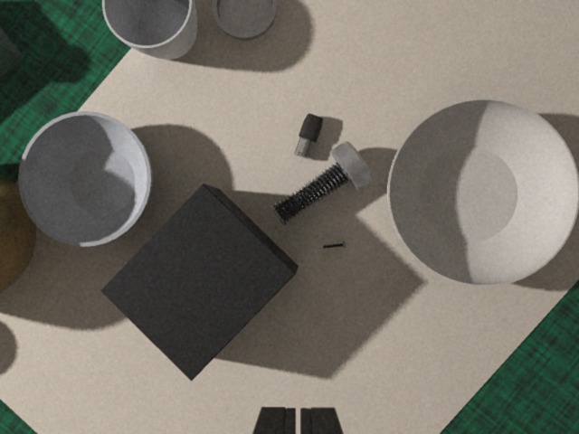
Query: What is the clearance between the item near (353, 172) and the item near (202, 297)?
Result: 0.7 in
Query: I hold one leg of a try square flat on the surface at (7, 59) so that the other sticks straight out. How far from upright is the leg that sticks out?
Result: 90°
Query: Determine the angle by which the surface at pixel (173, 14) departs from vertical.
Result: 90°
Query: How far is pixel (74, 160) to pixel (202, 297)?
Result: 6.7 in
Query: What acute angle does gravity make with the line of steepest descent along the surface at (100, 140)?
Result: 50°
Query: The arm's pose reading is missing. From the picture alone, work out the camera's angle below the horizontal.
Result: 87°
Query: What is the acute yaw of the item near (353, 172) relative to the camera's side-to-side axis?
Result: 34°
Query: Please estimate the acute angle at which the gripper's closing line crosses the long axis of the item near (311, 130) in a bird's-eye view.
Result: 71°
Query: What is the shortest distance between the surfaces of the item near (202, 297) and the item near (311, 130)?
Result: 2.5 in
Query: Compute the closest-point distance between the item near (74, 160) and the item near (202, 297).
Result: 0.9 in
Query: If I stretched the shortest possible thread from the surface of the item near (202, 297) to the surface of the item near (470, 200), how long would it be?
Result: 3.1 in
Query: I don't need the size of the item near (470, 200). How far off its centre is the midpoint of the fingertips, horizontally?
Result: 5.7 in
